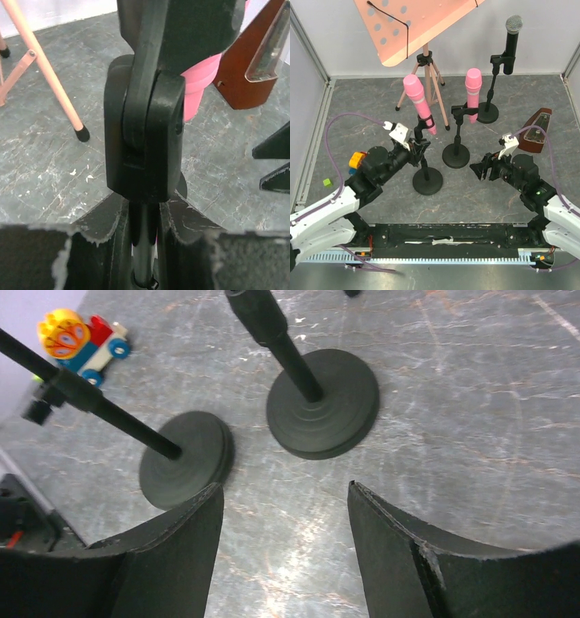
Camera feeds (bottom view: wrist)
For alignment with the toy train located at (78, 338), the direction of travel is left.
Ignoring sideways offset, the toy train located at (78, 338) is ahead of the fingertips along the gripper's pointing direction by 30.0 centimetres.
